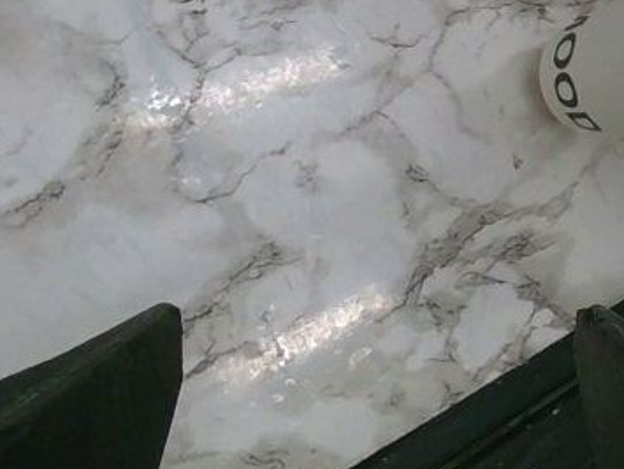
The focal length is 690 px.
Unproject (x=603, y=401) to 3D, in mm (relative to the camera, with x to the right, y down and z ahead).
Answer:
(54, 31, 122)

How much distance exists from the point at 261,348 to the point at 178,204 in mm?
76

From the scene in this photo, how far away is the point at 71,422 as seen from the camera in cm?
10.6

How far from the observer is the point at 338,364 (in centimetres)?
34.1

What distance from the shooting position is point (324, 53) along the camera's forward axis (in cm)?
34.5

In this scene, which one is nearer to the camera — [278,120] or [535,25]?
[278,120]

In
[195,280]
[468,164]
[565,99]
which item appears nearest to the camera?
[195,280]

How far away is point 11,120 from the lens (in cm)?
29.1

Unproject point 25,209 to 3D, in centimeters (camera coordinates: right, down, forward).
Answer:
(-11.3, -1.0, 29.2)

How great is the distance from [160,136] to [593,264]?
0.265 metres

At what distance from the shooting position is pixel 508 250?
38.4cm

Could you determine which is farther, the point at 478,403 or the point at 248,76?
the point at 478,403

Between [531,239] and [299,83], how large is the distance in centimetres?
16.2

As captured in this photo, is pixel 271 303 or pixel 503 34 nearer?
pixel 271 303

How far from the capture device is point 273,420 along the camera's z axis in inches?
12.88

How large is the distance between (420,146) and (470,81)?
0.051 meters

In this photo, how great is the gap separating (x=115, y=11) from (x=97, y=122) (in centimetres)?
4.9

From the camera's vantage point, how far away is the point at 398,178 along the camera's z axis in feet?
1.174

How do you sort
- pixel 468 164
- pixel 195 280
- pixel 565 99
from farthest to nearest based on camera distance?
pixel 468 164, pixel 565 99, pixel 195 280

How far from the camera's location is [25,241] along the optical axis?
292 millimetres

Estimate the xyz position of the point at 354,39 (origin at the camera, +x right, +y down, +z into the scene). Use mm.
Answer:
(22, -100, 352)

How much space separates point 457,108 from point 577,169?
9.4 cm

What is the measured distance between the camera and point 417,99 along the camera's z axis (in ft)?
1.195
